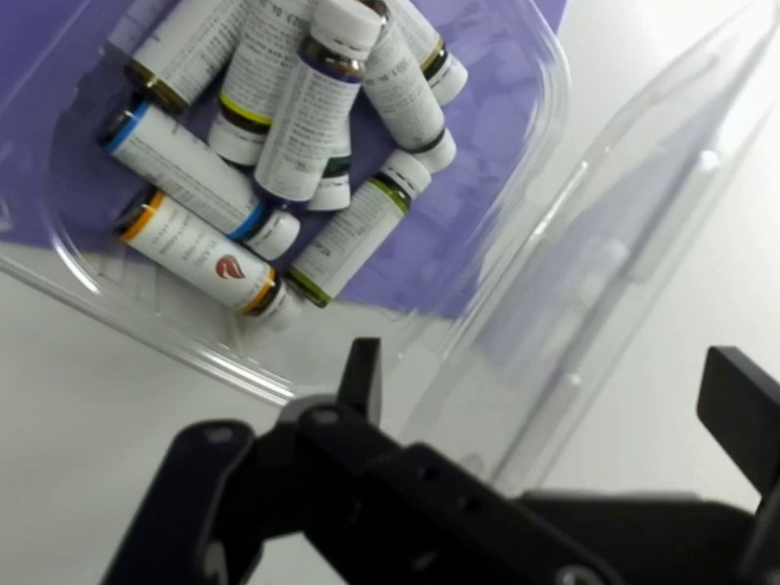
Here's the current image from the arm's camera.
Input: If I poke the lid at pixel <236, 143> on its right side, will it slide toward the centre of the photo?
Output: no
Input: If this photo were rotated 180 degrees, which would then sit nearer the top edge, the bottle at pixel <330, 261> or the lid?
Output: the bottle
